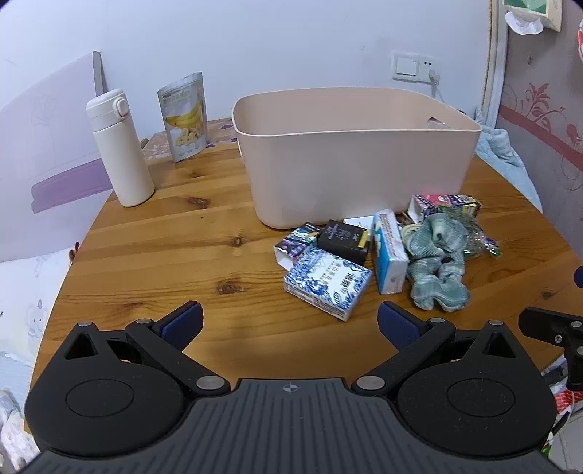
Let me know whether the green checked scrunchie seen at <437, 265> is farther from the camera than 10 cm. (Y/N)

Y.

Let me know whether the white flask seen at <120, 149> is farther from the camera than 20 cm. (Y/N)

Y.

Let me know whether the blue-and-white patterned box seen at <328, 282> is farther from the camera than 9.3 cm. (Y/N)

Y.

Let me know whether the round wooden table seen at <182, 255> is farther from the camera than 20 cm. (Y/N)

Y.

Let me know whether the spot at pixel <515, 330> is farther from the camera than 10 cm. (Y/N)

Y.

